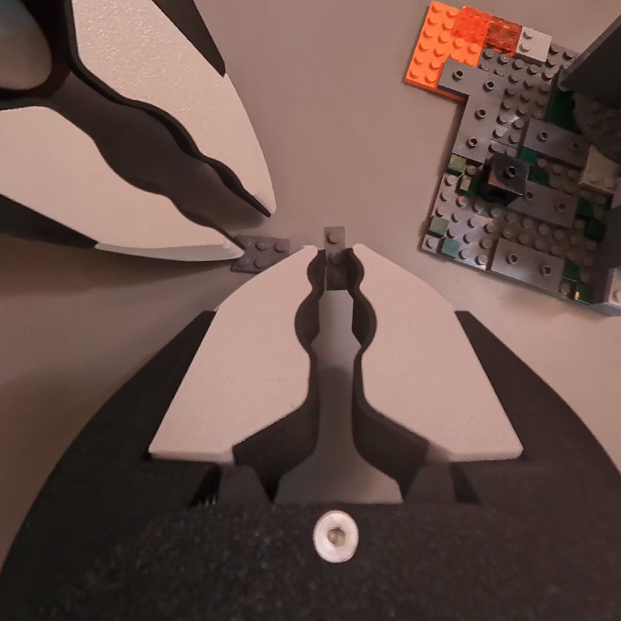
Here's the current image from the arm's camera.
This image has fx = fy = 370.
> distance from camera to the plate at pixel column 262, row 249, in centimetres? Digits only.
16.5
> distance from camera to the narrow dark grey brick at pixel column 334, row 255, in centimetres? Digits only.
13.7
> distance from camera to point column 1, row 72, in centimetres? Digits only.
10.2
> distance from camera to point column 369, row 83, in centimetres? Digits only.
17.4
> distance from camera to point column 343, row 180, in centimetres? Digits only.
17.1
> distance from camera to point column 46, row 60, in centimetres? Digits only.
10.8
